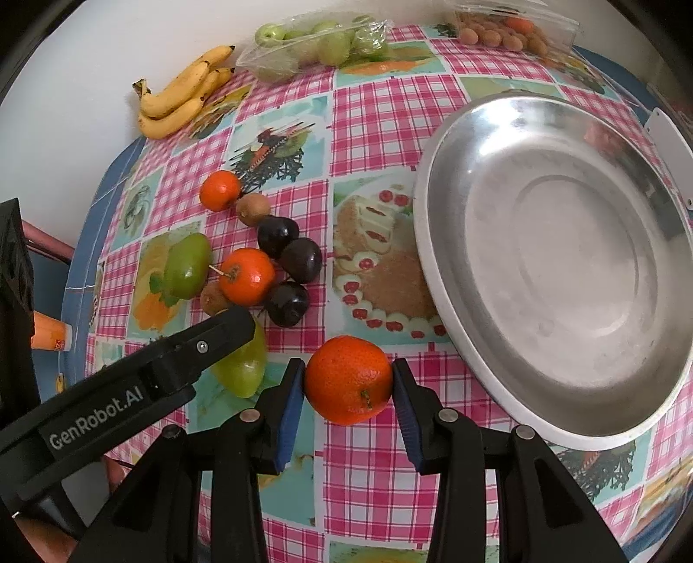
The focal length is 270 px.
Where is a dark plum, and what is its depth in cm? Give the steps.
Location: (287, 302)
Edges: (274, 322), (298, 283)
Size in pixels = sqrt((298 - 274)^2 + (322 - 283)^2) = 46 px
Real size: about 2.7 cm
Distance = focal length * real size / size in pixels = 270 * 2.7 / 46 = 15.8 cm
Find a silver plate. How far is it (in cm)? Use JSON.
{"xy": [554, 243], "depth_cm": 12.6}
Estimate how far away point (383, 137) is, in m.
0.179
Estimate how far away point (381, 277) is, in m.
0.155
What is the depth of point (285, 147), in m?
0.207
